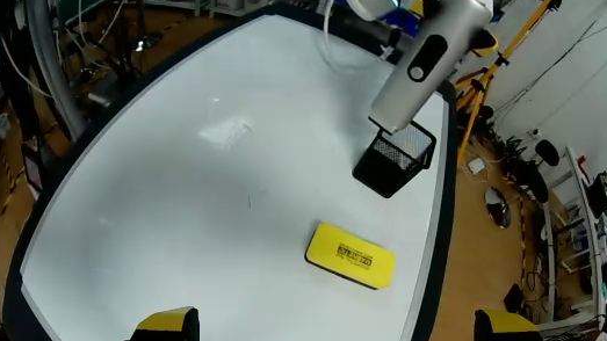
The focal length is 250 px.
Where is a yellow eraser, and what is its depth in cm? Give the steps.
Pixel: (334, 251)
Edges: (312, 240), (392, 275)
Size in the image = √((392 - 312)² + (275 - 240)²) = 87 px
Real size ≈ 10.8 cm
Depth = focal length × real size / size in the image = 250 × 10.8 / 87 = 31.0 cm
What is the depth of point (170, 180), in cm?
27.5
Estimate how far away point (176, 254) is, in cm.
24.4
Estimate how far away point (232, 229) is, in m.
0.281
